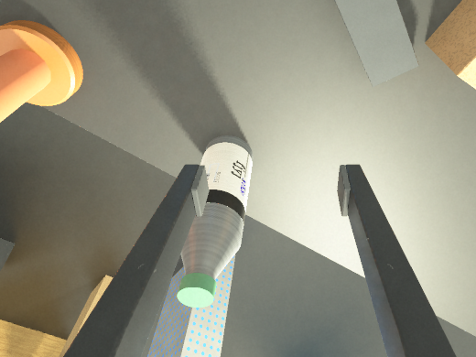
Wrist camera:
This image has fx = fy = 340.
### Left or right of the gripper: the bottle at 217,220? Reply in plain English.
The side of the gripper that the bottle at 217,220 is on is the left.

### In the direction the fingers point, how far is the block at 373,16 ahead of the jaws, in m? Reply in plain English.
In the pointing direction, the distance still to close between the jaws and the block at 373,16 is 0.214 meters.

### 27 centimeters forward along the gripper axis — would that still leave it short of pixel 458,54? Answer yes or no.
no

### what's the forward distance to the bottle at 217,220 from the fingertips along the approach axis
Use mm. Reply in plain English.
The remaining forward travel before the fingers are even with the bottle at 217,220 is 109 millimeters.

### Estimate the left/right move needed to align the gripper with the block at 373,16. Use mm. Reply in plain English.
For the fingers to line up with the block at 373,16, the hand should shift 86 millimeters right.

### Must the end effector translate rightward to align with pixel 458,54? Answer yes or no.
yes

